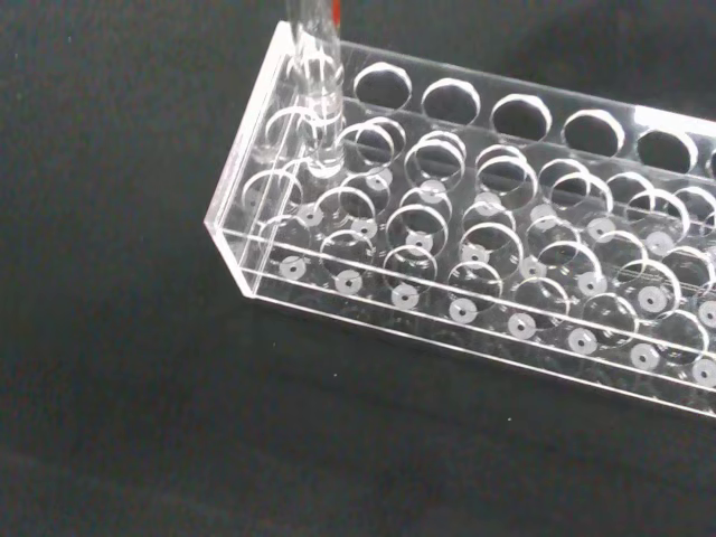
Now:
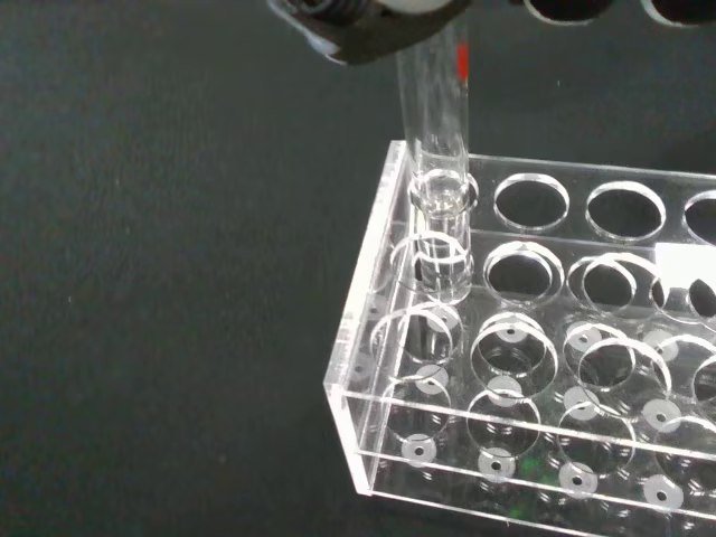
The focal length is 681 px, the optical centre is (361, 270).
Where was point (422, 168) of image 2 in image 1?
[302, 49]
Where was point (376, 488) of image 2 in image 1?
[259, 293]
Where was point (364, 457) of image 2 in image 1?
[244, 272]
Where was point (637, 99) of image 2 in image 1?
out of view
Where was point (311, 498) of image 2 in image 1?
[209, 297]
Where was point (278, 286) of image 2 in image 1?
[194, 125]
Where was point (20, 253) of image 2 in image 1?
out of view
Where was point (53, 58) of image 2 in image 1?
out of view
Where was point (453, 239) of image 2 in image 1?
[327, 113]
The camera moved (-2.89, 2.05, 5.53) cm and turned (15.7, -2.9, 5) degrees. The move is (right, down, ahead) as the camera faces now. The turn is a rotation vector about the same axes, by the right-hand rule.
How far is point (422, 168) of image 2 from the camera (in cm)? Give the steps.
Match in image 1: (302, 49)
Lens distortion: small
Without the rotation = (302, 49) rotated by (-15.7, 2.9, -5) degrees = (329, 247)
Disparity in x = 329 − 422 = -93 px
Pixels from centre = 329 − 361 = -32 px
Depth = (focal length × move right − pixels from centre × move ahead) / disparity = (681 × (-2.89) − (-32) × 5.53) / (-93) = (-1968.09 − (-176.96)) / (-93) = -1791.13 / (-93) = 19.3 cm
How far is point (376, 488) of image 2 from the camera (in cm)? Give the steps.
Match in image 1: (259, 293)
Lens distortion: small
Without the rotation = (259, 293) rotated by (-15.7, 2.9, -5) degrees = (301, 493)
Disparity in x = 301 − 376 = -75 px
Pixels from centre = 301 − 361 = -60 px
Depth = (focal length × move right − pixels from centre × move ahead) / disparity = (681 × (-2.89) − (-60) × 5.53) / (-75) = (-1968.09 − (-331.8)) / (-75) = -1636.29 / (-75) = 21.8 cm
